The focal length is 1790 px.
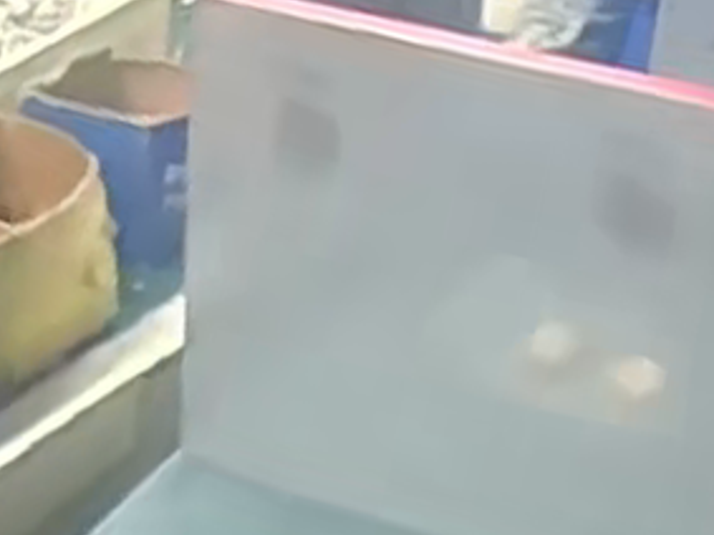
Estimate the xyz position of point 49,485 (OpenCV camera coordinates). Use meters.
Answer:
(-0.202, 0.143, 1.167)

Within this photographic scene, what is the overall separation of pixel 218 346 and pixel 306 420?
71 mm

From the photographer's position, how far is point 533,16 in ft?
4.892

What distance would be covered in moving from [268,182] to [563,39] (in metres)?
0.504

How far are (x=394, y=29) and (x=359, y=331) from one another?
17.3 centimetres

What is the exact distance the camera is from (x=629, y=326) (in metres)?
0.982

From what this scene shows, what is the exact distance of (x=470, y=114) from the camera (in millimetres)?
985

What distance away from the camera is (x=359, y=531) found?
1.043 metres

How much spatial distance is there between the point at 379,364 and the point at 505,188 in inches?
5.06

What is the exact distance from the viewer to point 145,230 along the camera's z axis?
1365 mm

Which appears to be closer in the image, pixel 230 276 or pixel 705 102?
pixel 705 102

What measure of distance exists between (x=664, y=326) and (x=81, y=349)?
0.438 meters

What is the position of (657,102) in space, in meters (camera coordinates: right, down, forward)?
(0.156, -0.085, 0.949)

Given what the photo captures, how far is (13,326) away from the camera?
1.158 meters

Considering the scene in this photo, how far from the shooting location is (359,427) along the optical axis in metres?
1.044

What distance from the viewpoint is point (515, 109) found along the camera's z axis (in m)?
0.974

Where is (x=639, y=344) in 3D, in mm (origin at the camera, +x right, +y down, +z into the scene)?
(154, 42, 981)

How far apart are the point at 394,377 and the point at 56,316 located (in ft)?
0.921

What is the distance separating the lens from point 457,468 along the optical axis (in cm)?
102.8
